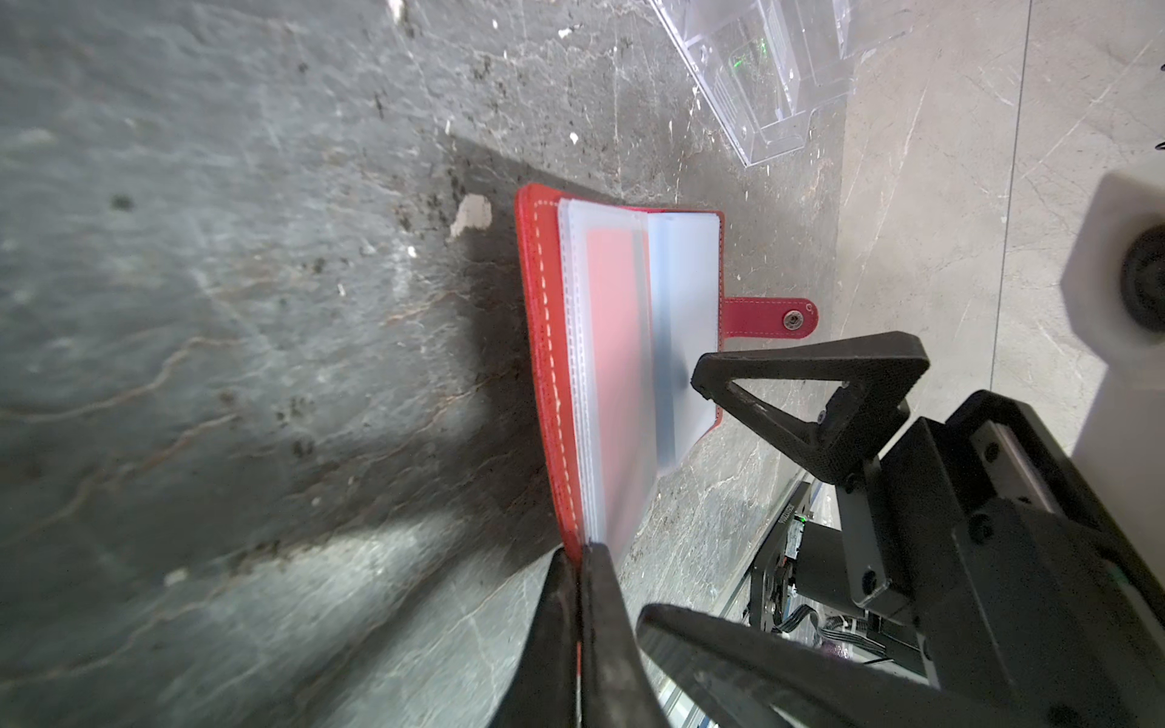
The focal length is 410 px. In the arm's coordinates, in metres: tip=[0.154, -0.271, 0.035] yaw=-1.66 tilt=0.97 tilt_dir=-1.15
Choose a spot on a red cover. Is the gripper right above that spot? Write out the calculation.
Red cover: at (536, 221)
Going straight down, the gripper lands at: (503, 545)
Gap right in the image ~ -0.014 m (measured parallel to the ground, though from here the point appears right of the landing spot)
Gap up in the image ~ 0.075 m
Image right, in the arm's axes = (cos(yaw), sin(yaw)) = (cos(-1.66), sin(-1.66)) = (-0.089, -0.996)
Image up, in the arm's axes = (-sin(yaw), cos(yaw)) = (0.996, -0.089)
Move = gap right * image right + gap up * image up = -0.014 * (-0.089, -0.996) + 0.075 * (0.996, -0.089) = (0.076, 0.007) m
Goal = tip + move = (0.154, -0.271) + (0.076, 0.007) = (0.230, -0.264) m
Length of the move = sqrt(0.076**2 + 0.007**2) = 0.076 m
Lined up (within 0.02 m)? 0.076 >= 0.02, so no
